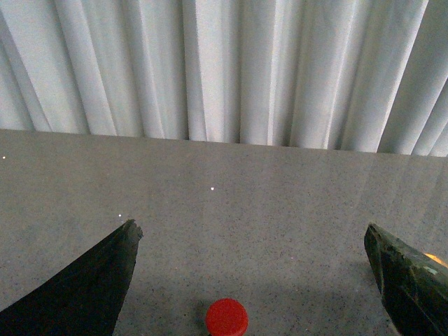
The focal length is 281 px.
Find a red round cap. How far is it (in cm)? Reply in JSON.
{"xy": [225, 317], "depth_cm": 24.6}
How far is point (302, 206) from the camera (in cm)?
50.6
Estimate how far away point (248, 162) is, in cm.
65.1
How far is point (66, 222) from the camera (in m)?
0.467
